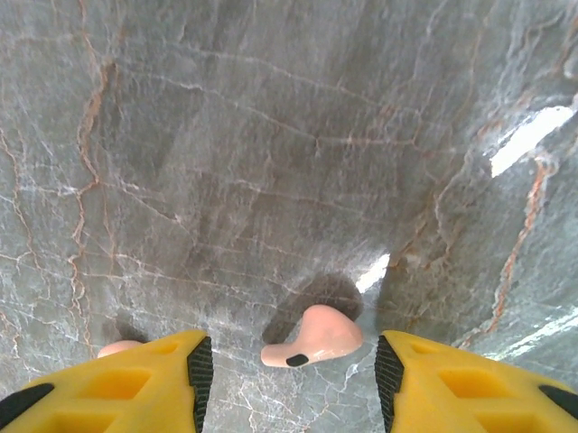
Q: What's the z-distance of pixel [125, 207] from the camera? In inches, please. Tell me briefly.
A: The depth of pixel [125, 207] is 3.7 in.
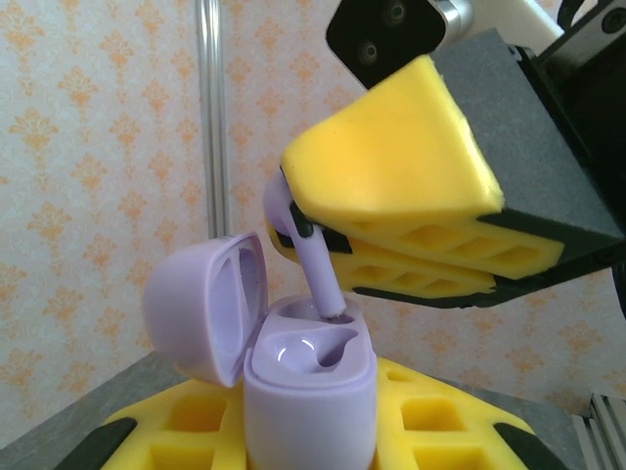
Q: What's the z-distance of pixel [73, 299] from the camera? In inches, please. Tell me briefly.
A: The depth of pixel [73, 299] is 22.7 in.
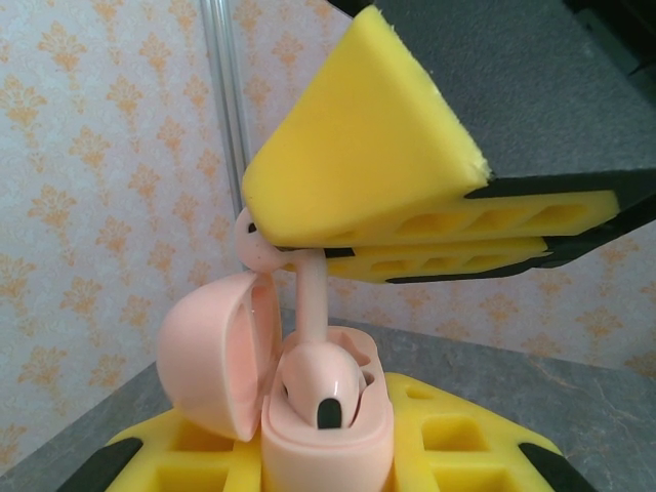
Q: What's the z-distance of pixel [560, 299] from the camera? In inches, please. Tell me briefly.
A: The depth of pixel [560, 299] is 24.3 in.
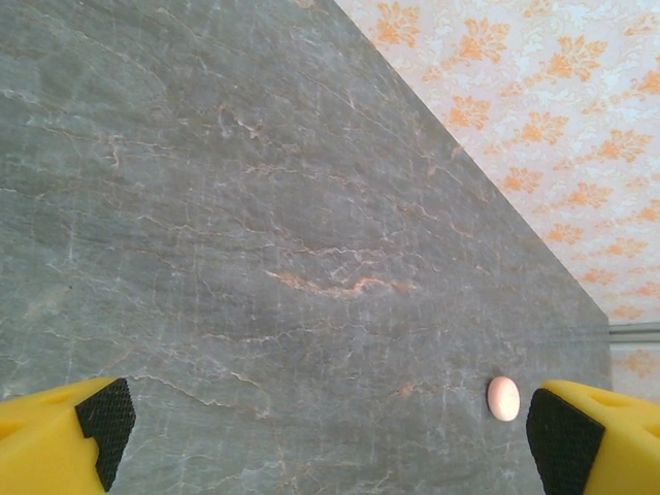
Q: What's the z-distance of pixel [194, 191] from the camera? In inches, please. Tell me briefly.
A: The depth of pixel [194, 191] is 11.4 in.
